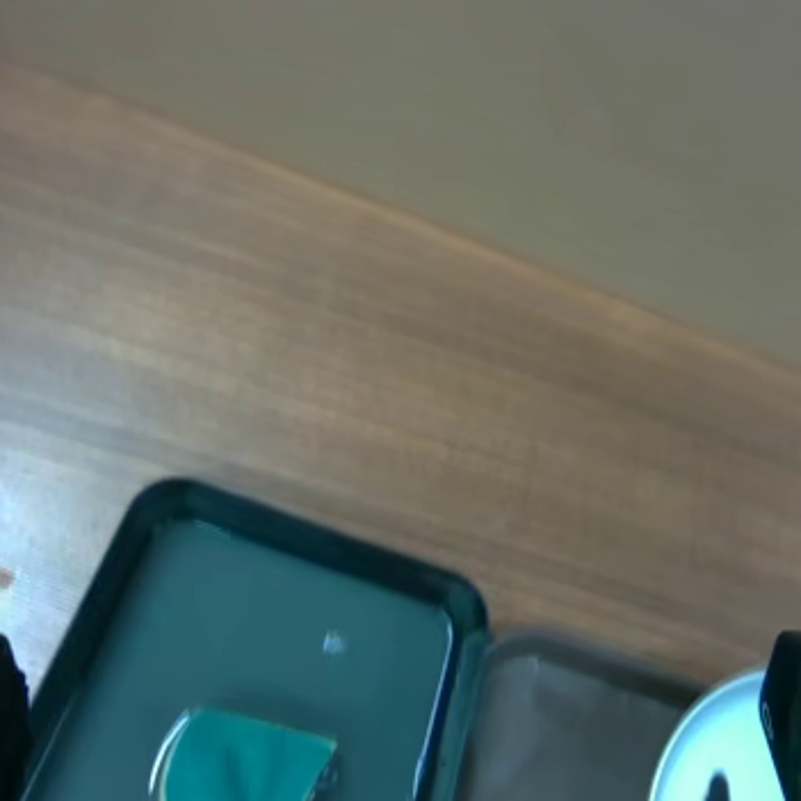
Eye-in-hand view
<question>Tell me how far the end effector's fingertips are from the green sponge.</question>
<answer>approximately 27.0 cm</answer>
